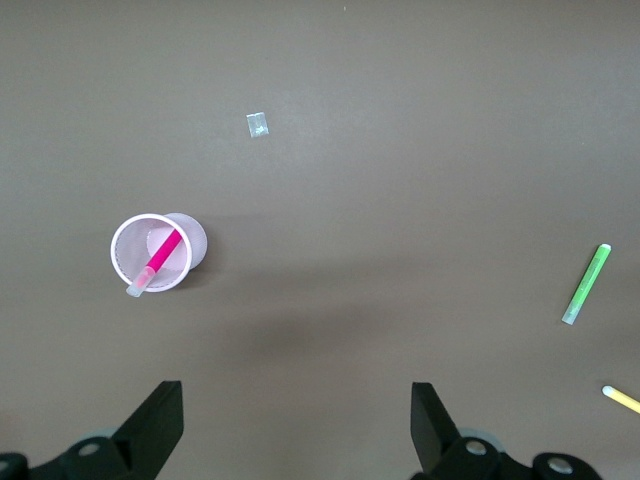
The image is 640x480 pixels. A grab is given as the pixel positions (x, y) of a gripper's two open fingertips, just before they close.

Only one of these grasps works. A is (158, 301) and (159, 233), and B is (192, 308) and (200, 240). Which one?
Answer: A

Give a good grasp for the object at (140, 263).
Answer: [[152, 239], [180, 290]]

